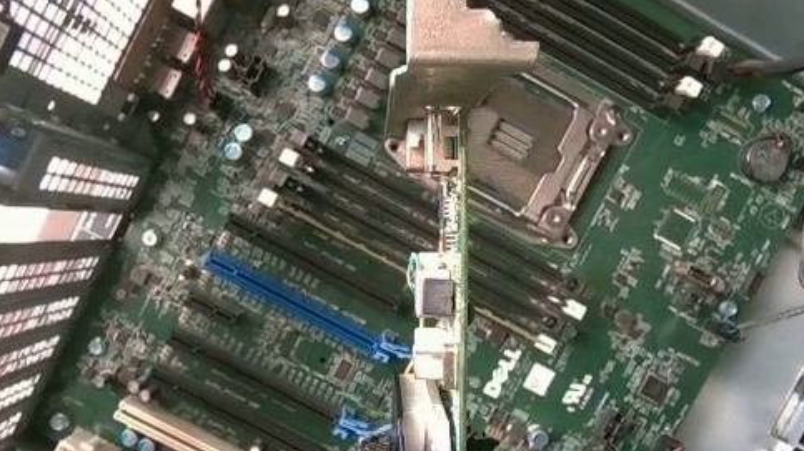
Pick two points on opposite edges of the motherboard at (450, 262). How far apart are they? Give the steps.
True span ≈ 29.4 cm
Edges: (154, 115), (701, 386)
Apparent span = √((701 - 154)² + (386 - 115)²) = 610 px
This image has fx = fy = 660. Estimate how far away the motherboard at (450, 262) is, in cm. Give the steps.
Distance = focal length × true span / apparent span = 660 × 29.4 / 610 = 31.8 cm
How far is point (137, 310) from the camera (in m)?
0.31
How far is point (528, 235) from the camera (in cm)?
31.3
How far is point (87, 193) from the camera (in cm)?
25.3
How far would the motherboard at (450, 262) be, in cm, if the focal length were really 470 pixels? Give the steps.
Distance = focal length × true span / apparent span = 470 × 29.4 / 610 = 22.7 cm
